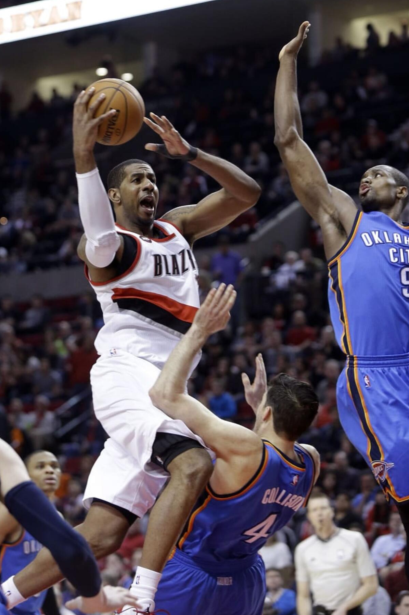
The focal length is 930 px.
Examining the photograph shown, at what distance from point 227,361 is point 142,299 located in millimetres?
8939

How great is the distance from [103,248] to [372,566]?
14.2ft

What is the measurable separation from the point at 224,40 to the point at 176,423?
899 inches

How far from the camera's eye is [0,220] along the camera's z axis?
23279mm

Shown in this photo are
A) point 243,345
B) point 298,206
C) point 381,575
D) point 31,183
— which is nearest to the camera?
point 381,575

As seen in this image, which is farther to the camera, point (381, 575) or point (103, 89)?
point (381, 575)

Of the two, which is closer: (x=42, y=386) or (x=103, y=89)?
(x=103, y=89)

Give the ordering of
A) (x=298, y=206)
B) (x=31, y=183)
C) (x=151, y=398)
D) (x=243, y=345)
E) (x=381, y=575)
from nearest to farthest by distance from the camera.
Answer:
1. (x=151, y=398)
2. (x=381, y=575)
3. (x=243, y=345)
4. (x=298, y=206)
5. (x=31, y=183)

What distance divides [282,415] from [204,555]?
819 mm

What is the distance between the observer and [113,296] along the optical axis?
16.5ft

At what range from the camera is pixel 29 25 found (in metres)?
19.8

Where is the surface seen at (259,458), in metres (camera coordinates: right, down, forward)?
(0.27, 0.75, 4.63)

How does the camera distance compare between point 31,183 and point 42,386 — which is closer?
point 42,386

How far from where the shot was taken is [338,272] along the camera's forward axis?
5.03 meters

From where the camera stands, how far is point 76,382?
16.1 m

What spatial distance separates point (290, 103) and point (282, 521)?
2.34m

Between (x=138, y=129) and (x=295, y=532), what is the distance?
5914 millimetres

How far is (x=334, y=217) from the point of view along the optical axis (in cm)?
517

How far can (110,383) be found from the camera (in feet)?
15.9

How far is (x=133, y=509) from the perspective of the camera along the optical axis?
15.9ft

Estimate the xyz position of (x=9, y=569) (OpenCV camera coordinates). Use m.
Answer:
(-1.34, 1.81, 6.41)

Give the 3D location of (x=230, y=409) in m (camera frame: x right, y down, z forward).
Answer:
(0.36, 1.40, 12.85)

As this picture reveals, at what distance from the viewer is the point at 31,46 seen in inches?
1075
